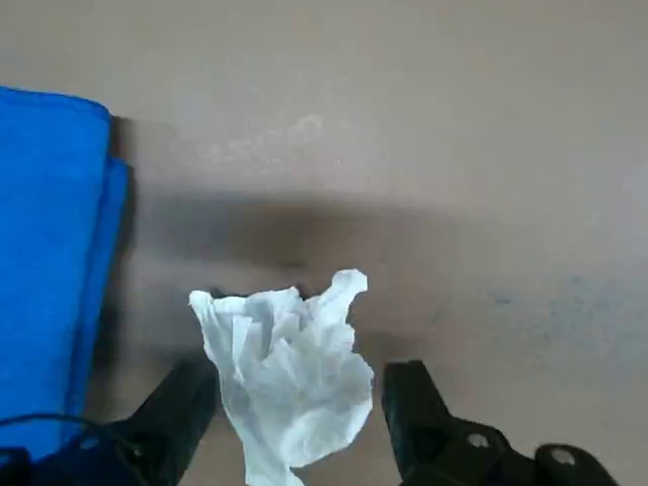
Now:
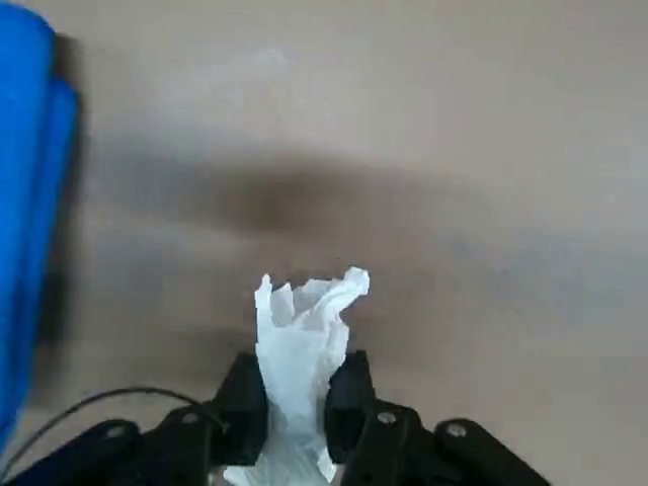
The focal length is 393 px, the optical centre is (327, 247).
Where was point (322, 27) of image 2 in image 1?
[356, 94]
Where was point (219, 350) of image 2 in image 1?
hidden
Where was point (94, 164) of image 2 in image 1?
[143, 231]
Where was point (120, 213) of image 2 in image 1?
[167, 276]
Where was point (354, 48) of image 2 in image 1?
[387, 111]
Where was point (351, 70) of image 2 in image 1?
[385, 131]
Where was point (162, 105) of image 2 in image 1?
[207, 173]
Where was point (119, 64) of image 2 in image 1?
[168, 138]
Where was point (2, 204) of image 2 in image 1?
[62, 276]
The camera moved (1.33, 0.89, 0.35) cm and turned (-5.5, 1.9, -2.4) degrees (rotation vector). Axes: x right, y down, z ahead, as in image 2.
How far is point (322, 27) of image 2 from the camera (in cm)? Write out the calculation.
Same point in image 1: (356, 94)
Lens distortion: small
Corrected for the turn = (356, 94) rotated by (5.5, -1.9, 2.4) degrees = (351, 50)
Shift in x = 351 - 322 = 29 px
Pixels from centre = 351 - 327 = 24 px
Depth = (focal length × move right - pixels from centre × move ahead) / shift = (393 × 1.33 - 24 × 0.35) / 29 = (522.69 - 8.4) / 29 = 514.29 / 29 = 17.7 cm
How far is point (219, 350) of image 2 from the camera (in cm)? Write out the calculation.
Same point in image 1: hidden, so can't triangulate
Depth by eye ≈ 20.7 cm
